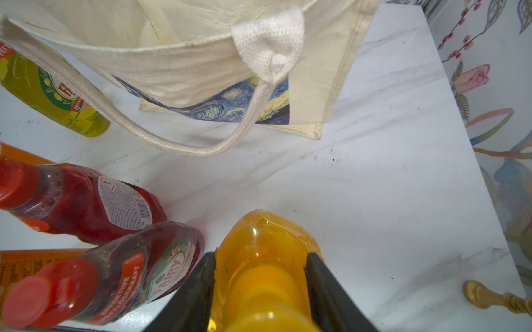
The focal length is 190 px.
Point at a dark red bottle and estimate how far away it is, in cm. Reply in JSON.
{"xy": [89, 287], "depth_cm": 10.7}
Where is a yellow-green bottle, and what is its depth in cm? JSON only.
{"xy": [43, 95], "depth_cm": 26.2}
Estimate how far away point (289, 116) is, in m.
0.276
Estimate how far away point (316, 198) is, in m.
0.316
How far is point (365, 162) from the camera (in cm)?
34.0
